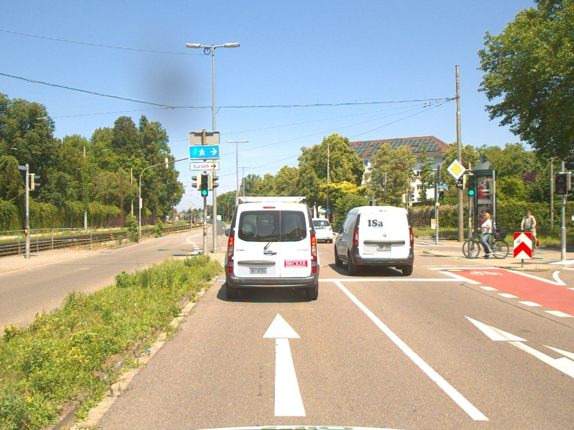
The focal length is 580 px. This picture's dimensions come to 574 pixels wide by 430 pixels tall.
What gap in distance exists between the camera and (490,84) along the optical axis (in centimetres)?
3730

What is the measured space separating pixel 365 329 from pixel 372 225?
23.2ft

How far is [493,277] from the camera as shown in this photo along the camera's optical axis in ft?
48.7

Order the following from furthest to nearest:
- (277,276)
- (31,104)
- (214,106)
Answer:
(31,104) → (214,106) → (277,276)

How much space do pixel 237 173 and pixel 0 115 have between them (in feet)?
88.0

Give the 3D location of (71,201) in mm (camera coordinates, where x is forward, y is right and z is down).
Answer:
(75558, -28279, -1746)

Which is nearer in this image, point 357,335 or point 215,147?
point 357,335

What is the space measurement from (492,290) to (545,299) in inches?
49.7

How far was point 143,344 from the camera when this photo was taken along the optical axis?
6393 mm

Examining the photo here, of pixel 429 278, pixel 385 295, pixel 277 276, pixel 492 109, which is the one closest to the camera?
pixel 277 276

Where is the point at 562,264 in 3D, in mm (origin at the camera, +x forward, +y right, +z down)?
(19143, 9024, 1542)

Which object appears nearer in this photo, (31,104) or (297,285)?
(297,285)

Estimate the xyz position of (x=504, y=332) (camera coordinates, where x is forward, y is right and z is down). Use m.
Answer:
(8.03, 3.00, 1.54)

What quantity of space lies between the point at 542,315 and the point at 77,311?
7.23 metres

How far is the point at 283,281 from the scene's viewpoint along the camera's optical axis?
1009cm

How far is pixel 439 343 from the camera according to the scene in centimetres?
731

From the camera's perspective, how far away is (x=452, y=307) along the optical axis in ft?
33.5

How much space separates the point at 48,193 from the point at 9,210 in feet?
44.9

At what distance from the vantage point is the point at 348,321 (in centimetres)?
869

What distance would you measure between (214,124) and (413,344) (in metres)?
19.1

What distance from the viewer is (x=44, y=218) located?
58.9m

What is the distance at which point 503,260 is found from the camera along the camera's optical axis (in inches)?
819
